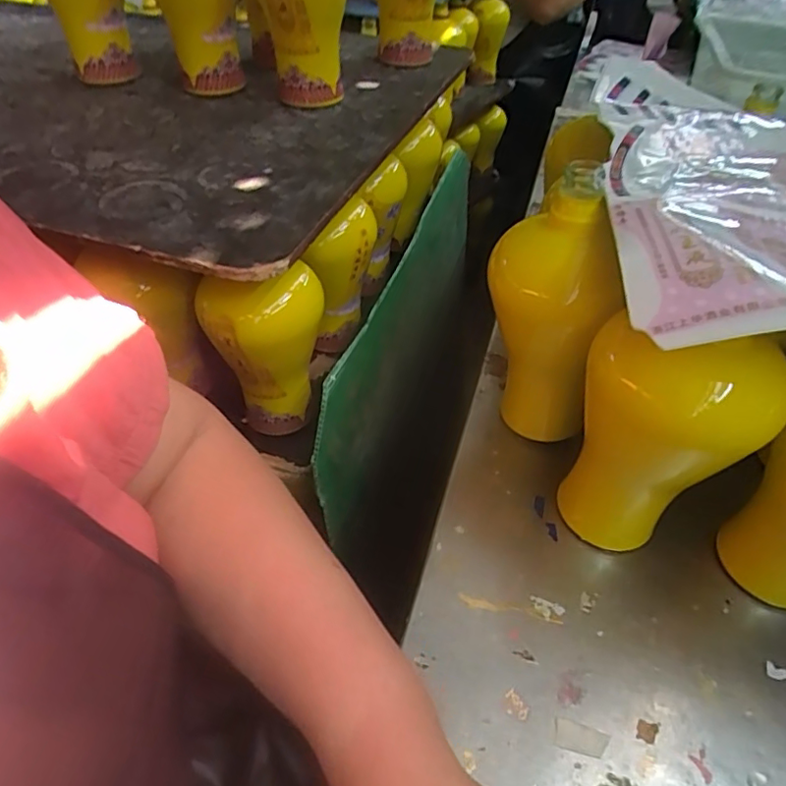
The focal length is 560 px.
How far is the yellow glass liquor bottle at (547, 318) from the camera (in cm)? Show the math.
Edge pixels: (550, 186), (575, 435)
Physical size ≈ 18.4 cm
Size in pixels = √((575 − 550)² + (435 − 186)²) = 250 px
Distance = focal length × physical size ÷ size in pixels = 560 × 18.4 ÷ 250 = 41.2 cm
